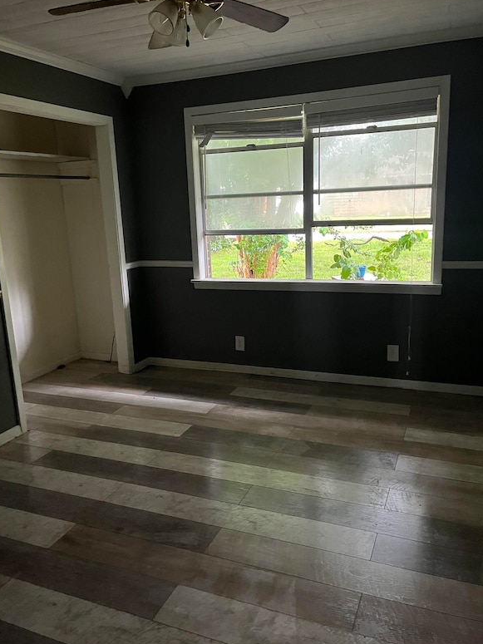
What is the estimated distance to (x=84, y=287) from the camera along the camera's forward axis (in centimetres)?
506

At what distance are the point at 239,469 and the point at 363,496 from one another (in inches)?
27.8

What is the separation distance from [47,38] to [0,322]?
1816 mm

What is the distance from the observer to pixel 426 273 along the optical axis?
384 cm

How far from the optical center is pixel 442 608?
6.14 feet

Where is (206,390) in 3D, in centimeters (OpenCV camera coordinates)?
(-29, 57, 413)

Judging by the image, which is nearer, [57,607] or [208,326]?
[57,607]

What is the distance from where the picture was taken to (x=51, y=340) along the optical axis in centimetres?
489

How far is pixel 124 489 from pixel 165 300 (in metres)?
2.25

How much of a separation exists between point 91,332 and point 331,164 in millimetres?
2888

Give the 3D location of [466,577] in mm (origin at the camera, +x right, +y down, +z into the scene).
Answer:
(891, 1013, 2018)

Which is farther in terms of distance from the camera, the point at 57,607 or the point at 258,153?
the point at 258,153

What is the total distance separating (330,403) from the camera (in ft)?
12.4

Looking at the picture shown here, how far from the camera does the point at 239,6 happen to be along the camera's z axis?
2040 millimetres

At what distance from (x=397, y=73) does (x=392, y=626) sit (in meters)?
3.39

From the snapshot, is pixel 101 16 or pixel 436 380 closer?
pixel 101 16

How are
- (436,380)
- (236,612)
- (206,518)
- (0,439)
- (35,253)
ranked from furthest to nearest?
(35,253) → (436,380) → (0,439) → (206,518) → (236,612)

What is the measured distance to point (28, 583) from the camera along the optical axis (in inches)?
81.7

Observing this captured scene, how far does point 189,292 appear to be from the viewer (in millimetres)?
4563

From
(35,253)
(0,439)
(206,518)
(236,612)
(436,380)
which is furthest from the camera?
(35,253)

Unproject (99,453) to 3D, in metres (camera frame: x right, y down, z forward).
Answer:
(-0.89, 0.82, 3.14)

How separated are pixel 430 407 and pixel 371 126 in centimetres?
210

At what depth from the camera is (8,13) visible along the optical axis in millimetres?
2660
